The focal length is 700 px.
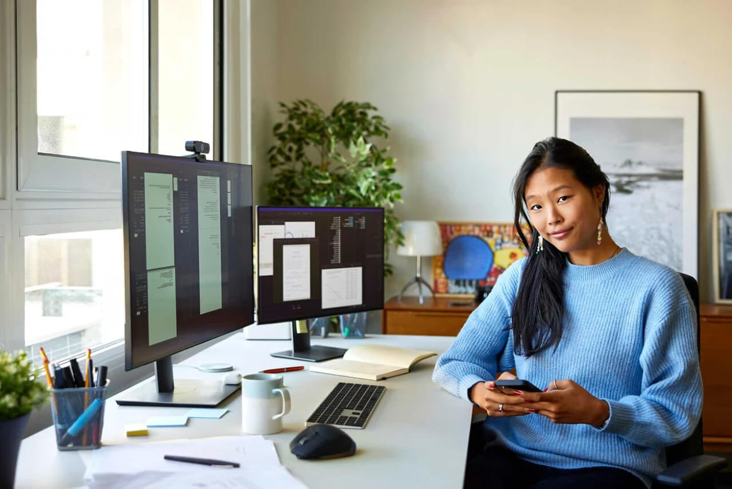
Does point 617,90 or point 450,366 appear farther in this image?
point 617,90

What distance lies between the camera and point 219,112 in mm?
3045

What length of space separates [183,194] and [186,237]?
94mm

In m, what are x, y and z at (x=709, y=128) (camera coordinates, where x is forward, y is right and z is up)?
(3.63, 1.79, 0.60)

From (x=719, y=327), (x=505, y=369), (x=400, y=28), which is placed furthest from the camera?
(x=400, y=28)

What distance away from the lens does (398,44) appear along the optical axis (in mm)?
3832

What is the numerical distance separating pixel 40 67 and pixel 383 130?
7.24ft

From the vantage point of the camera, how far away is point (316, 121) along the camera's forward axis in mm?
3527

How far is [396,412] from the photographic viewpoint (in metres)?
1.51

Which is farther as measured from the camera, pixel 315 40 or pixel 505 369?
pixel 315 40

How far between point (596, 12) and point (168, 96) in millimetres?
2324

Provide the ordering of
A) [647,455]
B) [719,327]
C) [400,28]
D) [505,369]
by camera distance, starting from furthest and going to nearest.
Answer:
[400,28], [719,327], [505,369], [647,455]

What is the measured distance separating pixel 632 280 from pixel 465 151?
7.56ft

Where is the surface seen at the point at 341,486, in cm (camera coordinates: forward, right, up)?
(108, -4, -38)

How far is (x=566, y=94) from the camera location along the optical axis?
3713mm

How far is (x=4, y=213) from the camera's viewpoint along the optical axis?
5.21 ft

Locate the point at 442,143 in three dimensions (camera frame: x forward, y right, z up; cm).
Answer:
(383, 42, 55)

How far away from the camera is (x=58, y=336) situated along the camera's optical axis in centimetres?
193

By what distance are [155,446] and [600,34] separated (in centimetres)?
328

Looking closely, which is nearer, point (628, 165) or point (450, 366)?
point (450, 366)

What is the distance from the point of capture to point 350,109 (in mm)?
3576

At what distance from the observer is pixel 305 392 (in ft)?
5.36

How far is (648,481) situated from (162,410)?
3.45 feet
